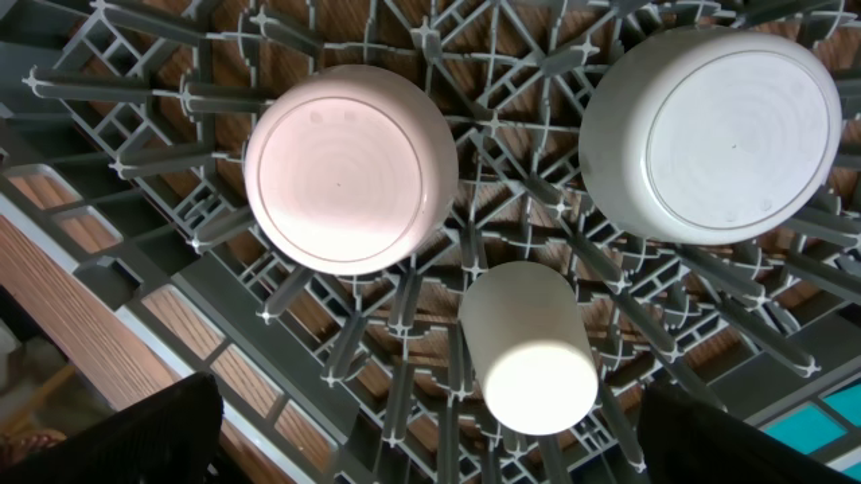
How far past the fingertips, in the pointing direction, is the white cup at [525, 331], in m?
0.105 meters
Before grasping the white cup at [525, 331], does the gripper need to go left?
no
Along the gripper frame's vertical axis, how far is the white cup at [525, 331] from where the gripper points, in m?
down by 0.062 meters
